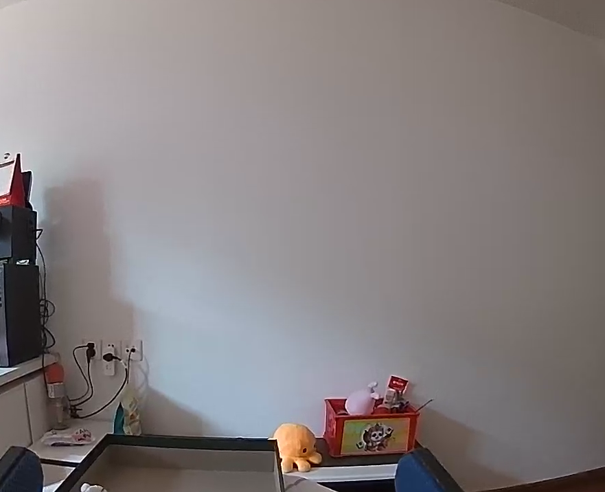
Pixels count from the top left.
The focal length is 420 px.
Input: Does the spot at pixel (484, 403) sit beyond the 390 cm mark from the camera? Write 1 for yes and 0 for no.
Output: 0
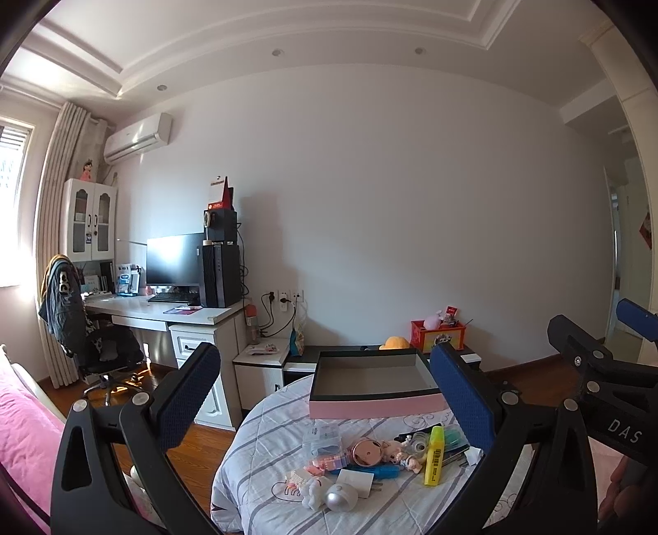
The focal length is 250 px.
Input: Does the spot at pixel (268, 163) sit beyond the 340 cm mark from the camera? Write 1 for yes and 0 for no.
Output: 0
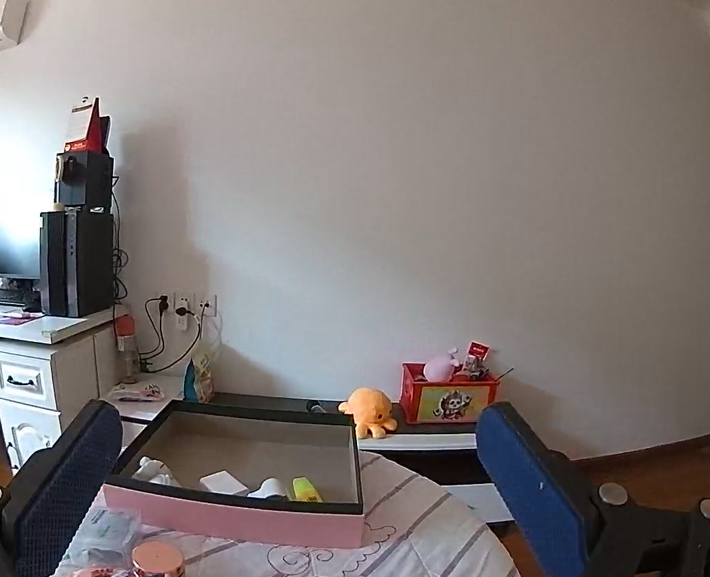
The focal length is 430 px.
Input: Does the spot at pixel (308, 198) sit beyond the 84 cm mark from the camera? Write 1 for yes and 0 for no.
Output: 1
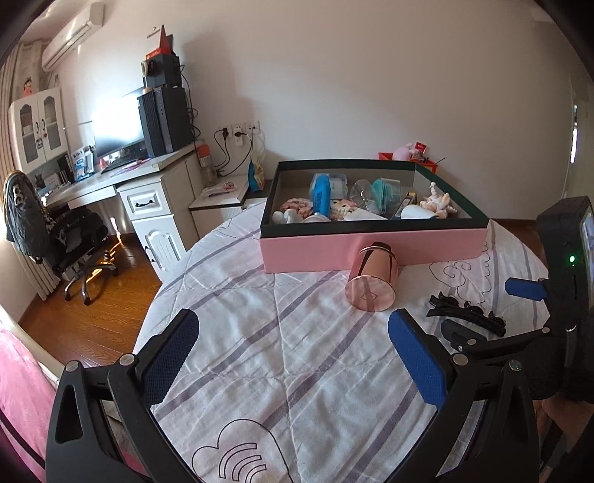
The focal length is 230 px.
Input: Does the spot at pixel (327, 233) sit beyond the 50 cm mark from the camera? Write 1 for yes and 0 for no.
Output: 0
